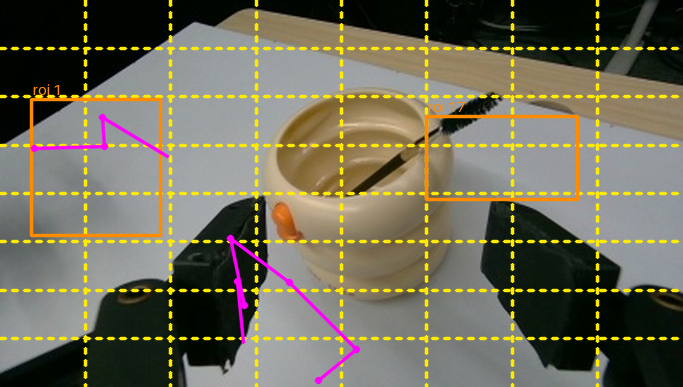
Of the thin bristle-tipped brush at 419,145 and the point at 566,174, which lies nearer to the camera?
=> The thin bristle-tipped brush at 419,145.
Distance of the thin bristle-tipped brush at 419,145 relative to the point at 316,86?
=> 0.244 metres.
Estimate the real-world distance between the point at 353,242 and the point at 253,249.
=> 0.083 metres.
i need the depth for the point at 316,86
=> 0.385 metres.
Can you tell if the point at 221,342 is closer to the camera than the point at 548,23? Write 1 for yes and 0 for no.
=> 1
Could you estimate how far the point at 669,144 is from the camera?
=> 0.250 metres.
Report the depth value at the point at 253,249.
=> 0.085 metres.
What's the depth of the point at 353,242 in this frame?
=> 0.163 metres.
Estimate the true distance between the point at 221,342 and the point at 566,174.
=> 0.265 metres.
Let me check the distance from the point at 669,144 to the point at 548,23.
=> 1.485 metres.
